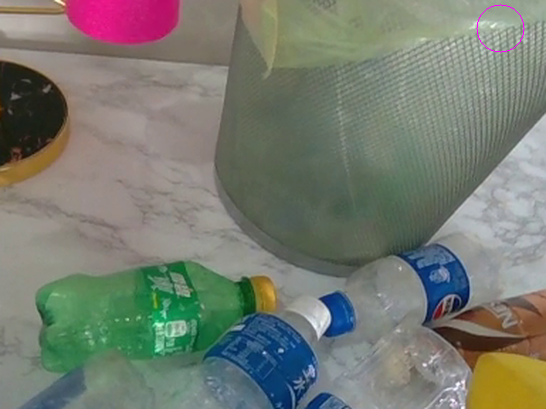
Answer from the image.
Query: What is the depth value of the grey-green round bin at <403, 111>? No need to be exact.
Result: About 13 inches.
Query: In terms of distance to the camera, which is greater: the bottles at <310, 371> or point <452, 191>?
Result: The farther one is point <452, 191>.
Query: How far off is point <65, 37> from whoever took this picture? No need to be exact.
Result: Approximately 23 inches.
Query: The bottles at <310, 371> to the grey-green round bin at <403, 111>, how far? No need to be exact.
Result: Roughly 7 inches.
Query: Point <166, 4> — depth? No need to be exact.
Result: Looks like 15 inches.
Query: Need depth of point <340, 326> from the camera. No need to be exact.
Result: 16 inches, roughly.
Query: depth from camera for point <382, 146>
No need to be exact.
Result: Roughly 14 inches from the viewpoint.
